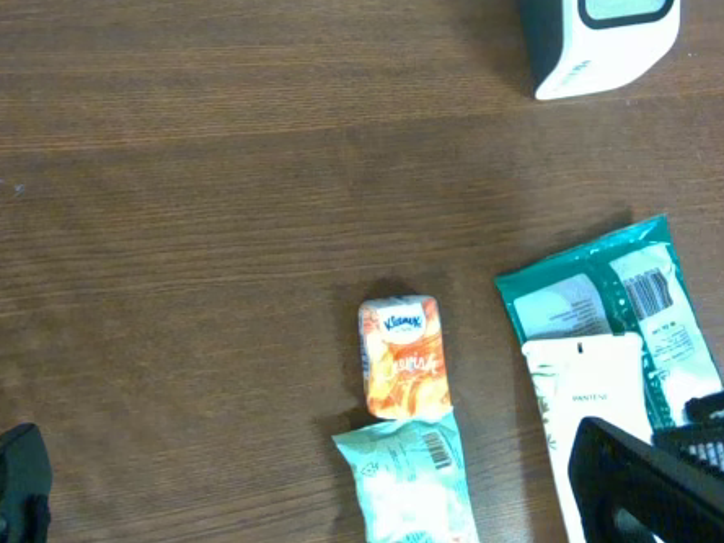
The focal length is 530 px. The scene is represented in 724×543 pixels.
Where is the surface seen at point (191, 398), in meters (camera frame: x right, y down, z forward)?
(-0.114, 0.085, 0.346)

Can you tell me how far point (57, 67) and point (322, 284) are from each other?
0.238 metres

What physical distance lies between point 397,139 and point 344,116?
42mm

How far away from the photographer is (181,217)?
355 millimetres

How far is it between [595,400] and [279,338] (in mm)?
225

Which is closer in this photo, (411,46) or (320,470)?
(320,470)

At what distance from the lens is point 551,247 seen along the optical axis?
41.5cm

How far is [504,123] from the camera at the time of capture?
0.416 m

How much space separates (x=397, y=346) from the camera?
35.3 cm

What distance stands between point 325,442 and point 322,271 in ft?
0.386

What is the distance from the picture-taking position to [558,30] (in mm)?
369

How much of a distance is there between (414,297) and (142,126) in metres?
0.223

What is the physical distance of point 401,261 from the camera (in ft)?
1.272

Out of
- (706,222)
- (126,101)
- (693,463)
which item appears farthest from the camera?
(706,222)

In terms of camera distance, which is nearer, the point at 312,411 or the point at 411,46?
the point at 312,411

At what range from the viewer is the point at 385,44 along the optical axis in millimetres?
401

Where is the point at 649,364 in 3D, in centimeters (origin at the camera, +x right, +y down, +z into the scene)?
(20.6, 6.7, 39.9)

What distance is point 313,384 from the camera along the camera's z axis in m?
0.365

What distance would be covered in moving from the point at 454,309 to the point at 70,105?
30.6cm

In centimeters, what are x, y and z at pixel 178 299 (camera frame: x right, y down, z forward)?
(-12.5, 1.9, 35.0)

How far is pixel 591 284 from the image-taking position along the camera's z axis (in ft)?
1.323

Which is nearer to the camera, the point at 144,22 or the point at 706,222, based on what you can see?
the point at 144,22

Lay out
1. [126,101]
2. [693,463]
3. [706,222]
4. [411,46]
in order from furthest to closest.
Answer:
[706,222] > [411,46] > [126,101] > [693,463]
